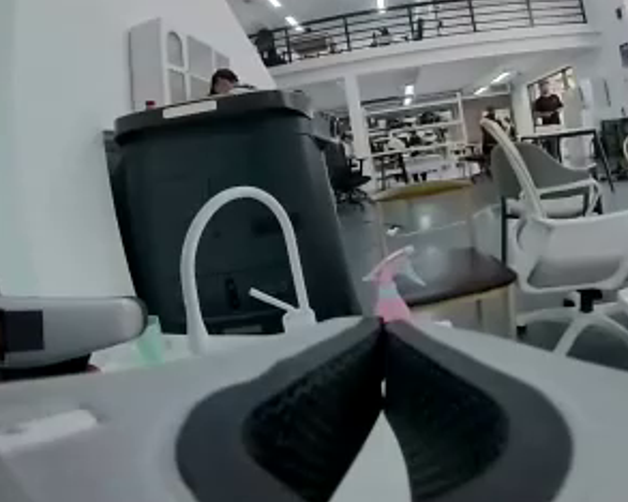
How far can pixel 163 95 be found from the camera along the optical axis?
72.87 inches

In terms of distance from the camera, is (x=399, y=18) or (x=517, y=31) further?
(x=399, y=18)

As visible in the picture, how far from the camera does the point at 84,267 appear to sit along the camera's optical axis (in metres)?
0.685

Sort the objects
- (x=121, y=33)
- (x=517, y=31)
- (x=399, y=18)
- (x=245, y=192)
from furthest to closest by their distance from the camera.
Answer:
(x=399, y=18) > (x=517, y=31) > (x=121, y=33) > (x=245, y=192)

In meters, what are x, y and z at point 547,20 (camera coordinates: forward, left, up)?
(3.935, -4.246, 4.067)

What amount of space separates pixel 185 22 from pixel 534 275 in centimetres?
302.0

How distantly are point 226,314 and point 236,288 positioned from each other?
0.263 feet

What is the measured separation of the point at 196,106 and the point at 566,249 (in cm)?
104.2

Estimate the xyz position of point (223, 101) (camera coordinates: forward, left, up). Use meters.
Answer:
(0.674, 0.212, 0.322)

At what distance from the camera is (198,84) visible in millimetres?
2182

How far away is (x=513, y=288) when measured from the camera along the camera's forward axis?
860 mm

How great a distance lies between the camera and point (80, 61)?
1.411m

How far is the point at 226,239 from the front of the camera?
2.680ft

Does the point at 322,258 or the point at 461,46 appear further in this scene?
the point at 461,46

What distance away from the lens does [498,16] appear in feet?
13.674

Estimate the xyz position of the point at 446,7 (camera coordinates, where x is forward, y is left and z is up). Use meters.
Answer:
(4.392, -2.308, 4.319)

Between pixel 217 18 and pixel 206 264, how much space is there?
308.0 centimetres

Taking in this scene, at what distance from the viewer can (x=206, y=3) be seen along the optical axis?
2537 mm

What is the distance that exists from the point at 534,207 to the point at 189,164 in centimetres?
93.1

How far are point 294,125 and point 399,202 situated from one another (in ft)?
1.736

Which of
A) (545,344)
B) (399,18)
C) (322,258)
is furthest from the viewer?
(399,18)

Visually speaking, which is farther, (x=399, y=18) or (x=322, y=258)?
(x=399, y=18)

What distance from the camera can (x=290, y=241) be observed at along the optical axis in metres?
0.532
